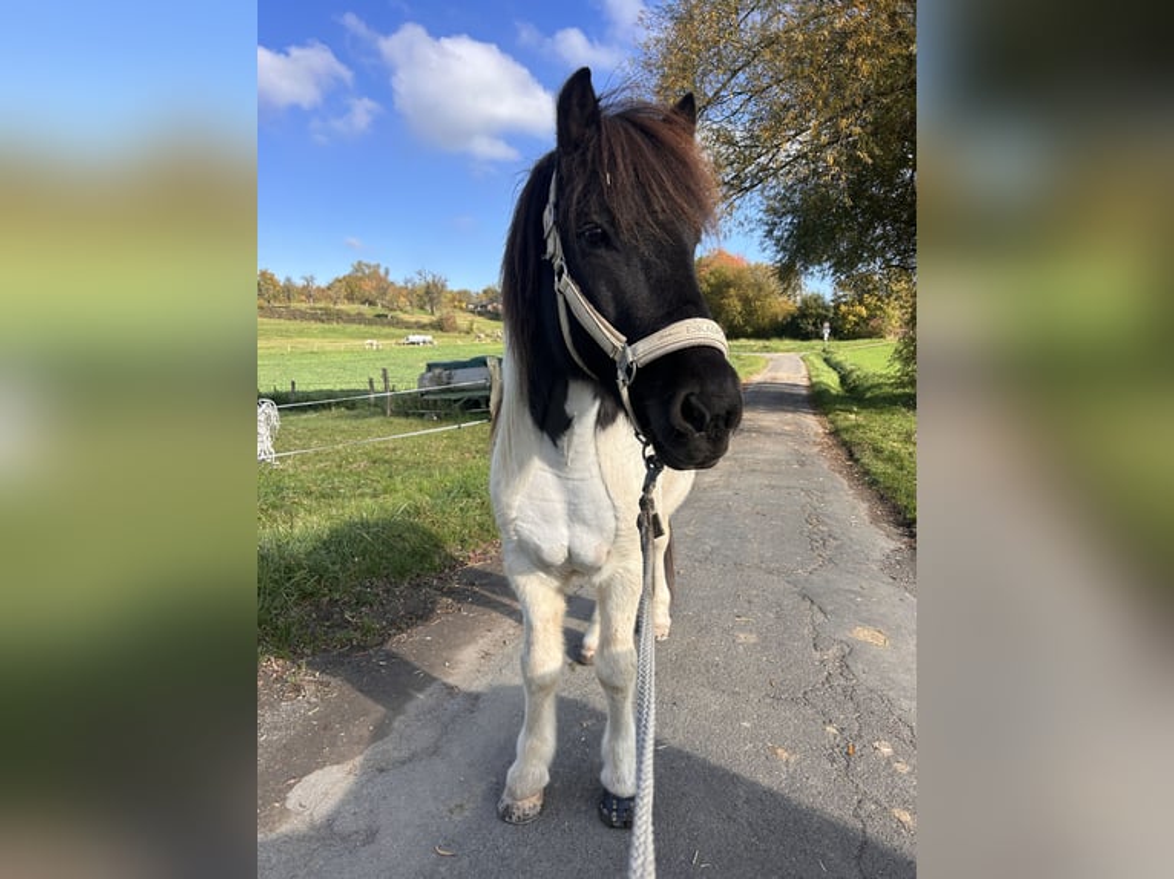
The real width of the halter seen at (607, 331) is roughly 0.2 metres.
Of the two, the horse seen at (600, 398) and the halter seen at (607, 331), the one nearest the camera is the halter.
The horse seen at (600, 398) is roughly 0.5 metres across.
